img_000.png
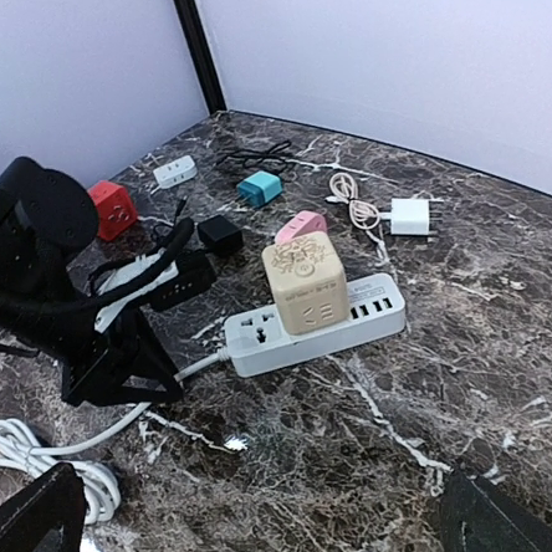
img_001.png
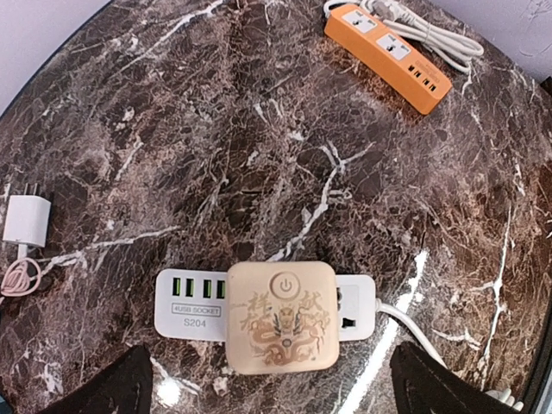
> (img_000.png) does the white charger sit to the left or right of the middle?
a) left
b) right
b)
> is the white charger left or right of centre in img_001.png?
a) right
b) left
b)
